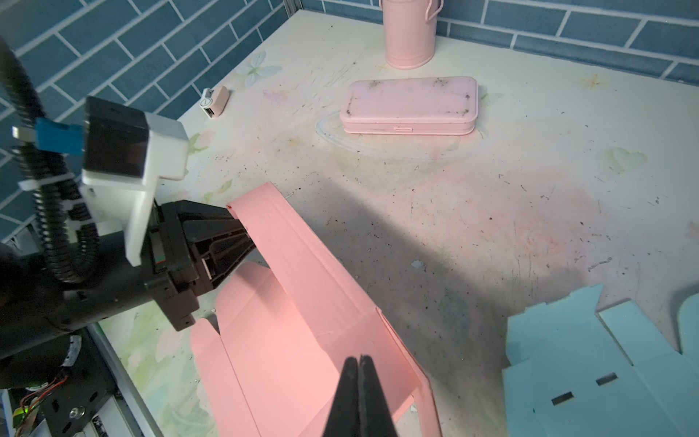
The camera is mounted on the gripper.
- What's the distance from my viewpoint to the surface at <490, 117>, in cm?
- 37.4 centimetres
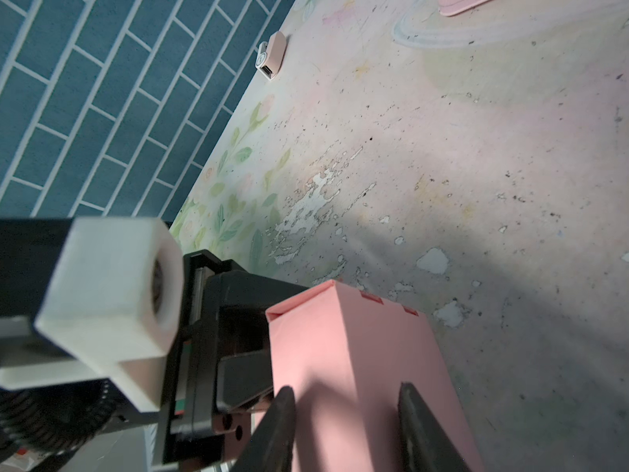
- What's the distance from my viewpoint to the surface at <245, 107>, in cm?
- 50.5 centimetres
